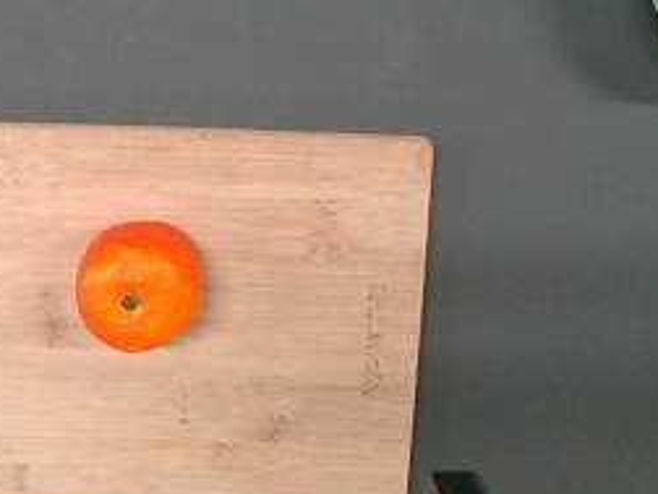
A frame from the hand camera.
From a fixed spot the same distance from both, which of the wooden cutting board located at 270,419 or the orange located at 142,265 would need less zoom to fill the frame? The wooden cutting board.
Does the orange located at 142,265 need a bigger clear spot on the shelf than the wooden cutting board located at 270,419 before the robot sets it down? No.
